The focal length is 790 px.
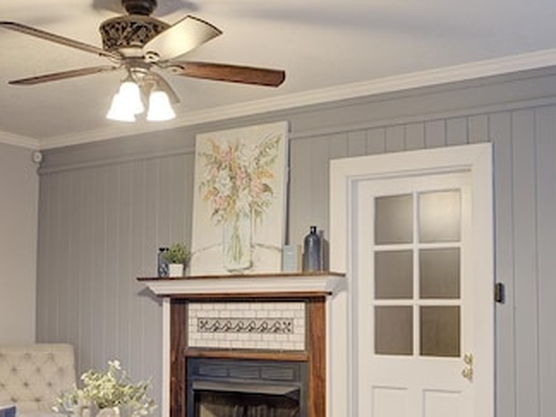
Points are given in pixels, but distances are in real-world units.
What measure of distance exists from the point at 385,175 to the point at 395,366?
115 centimetres

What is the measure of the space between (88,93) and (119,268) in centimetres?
145

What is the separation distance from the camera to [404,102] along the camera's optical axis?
473cm

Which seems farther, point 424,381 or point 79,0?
point 424,381

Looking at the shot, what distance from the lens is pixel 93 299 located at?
6.04 m

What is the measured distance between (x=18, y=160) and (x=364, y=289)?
315 centimetres

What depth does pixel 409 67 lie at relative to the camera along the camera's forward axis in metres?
4.52

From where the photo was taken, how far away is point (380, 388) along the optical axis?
472 centimetres

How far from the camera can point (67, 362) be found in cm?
586

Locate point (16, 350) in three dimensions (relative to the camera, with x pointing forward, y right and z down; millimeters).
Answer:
(5824, -1924, 1052)

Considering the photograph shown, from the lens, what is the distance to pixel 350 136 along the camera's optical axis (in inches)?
194

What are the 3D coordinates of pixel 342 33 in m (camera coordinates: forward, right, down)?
(3.94, 0.32, -0.86)

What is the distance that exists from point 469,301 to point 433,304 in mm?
226

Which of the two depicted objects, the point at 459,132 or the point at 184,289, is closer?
the point at 459,132

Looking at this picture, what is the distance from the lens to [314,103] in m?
5.06

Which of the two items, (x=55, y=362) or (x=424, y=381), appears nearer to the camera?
(x=424, y=381)

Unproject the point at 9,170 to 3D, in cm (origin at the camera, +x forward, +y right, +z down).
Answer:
(631, -210, -29)

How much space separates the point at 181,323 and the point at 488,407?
2.26m

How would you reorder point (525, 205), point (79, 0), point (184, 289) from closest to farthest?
point (79, 0), point (525, 205), point (184, 289)

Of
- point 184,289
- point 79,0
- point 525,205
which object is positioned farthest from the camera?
point 184,289

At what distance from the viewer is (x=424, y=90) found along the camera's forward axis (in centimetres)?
465

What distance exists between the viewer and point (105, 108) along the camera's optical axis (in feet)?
18.0

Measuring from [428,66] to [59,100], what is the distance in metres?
2.41
